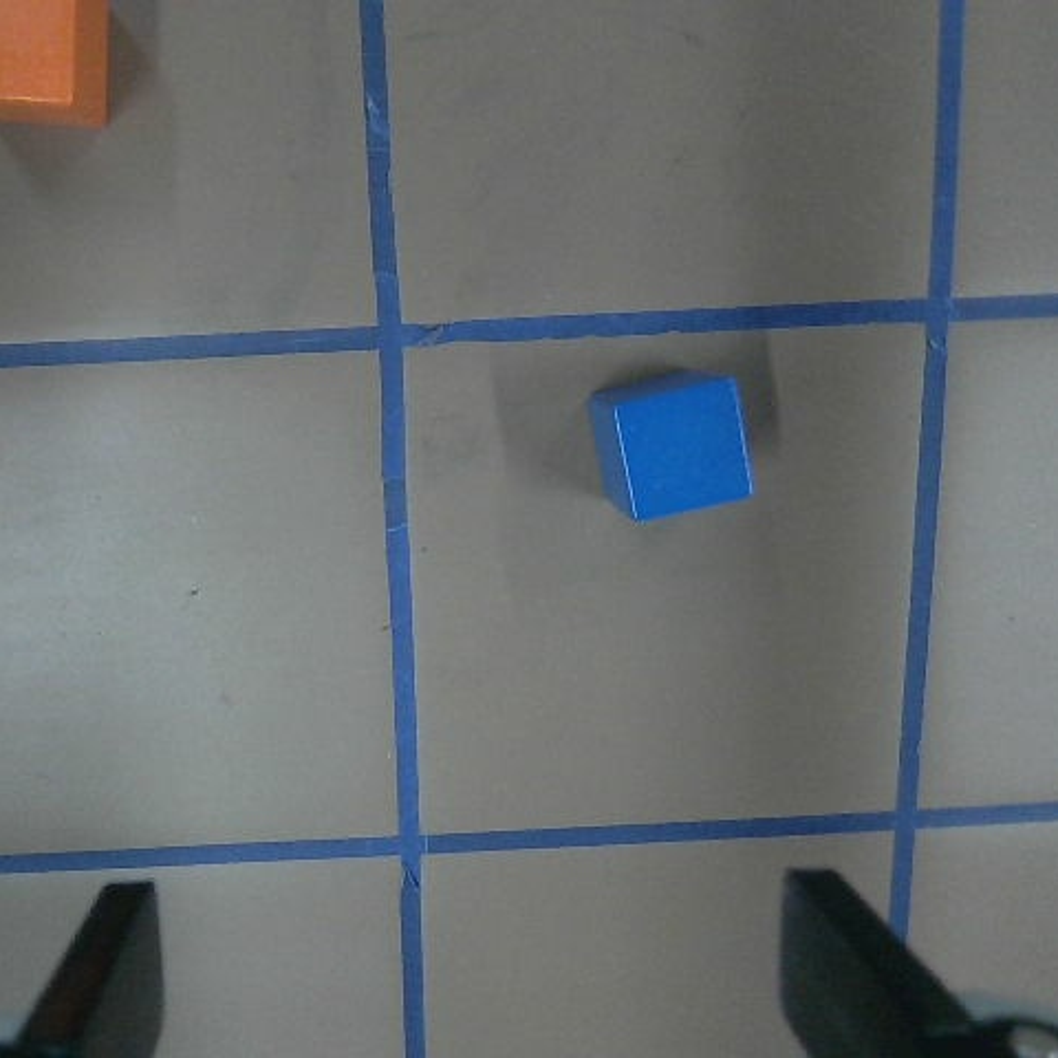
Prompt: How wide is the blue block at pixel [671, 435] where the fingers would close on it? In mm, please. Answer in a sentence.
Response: Measured across, the blue block at pixel [671, 435] comes to 57 mm.

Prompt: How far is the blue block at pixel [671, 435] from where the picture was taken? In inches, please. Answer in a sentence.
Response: In camera coordinates, the blue block at pixel [671, 435] has a depth of 16 in.

